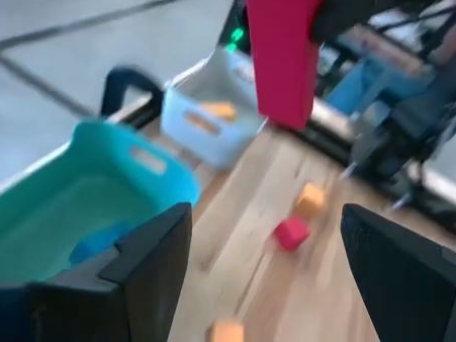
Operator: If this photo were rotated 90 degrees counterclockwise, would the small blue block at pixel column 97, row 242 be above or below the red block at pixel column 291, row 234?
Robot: below
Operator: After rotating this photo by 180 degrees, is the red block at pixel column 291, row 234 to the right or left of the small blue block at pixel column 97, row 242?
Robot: left
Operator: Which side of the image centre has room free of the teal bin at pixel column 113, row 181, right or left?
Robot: right
